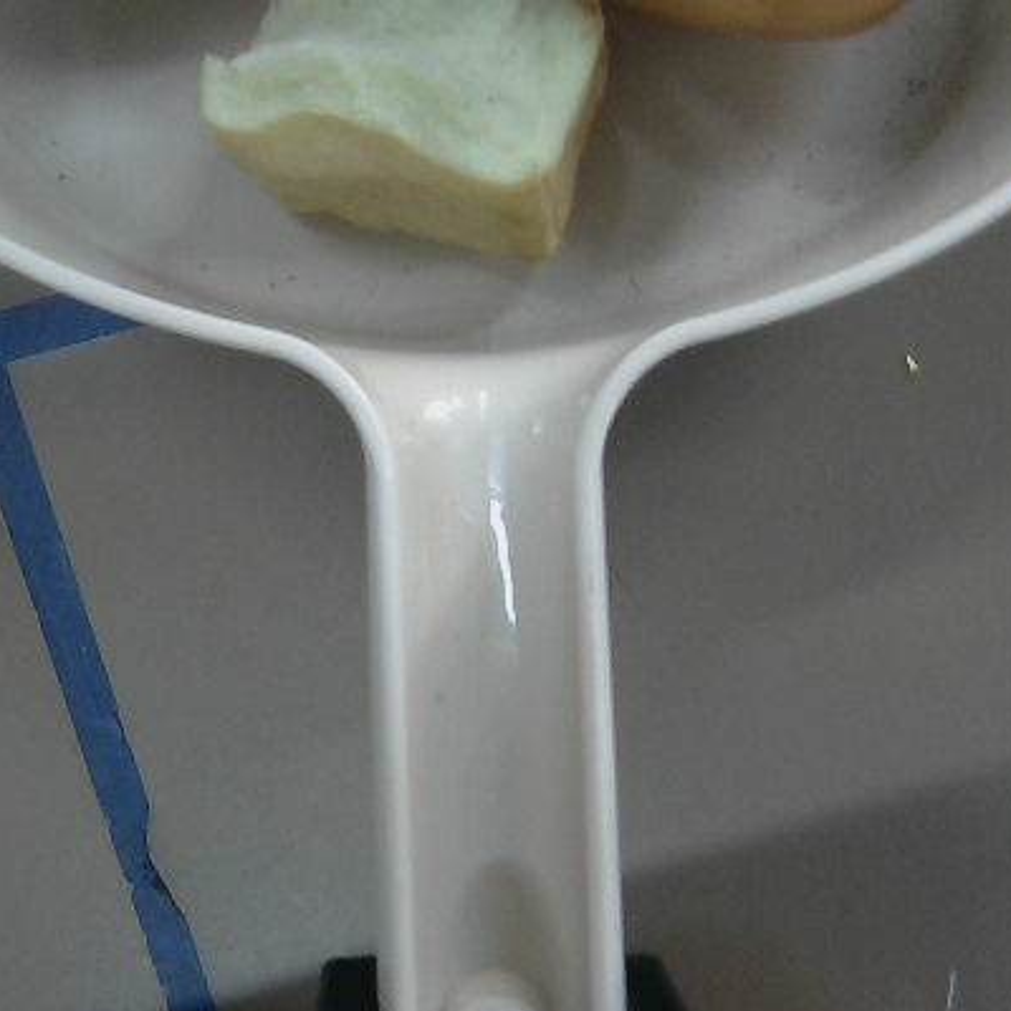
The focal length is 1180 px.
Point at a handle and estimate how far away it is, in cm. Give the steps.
Position in the image: (496, 835)
Endpoints: (380, 783), (613, 780)
Size in the image = sqrt((613 - 380)^2 + (783 - 780)^2) = 233 px
True size ≈ 3.0 cm
Distance = focal length * true size / size in the image = 1180 * 3.0 / 233 = 15.2 cm
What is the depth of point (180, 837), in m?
0.248
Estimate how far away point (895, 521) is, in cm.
23.2
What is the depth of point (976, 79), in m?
0.191
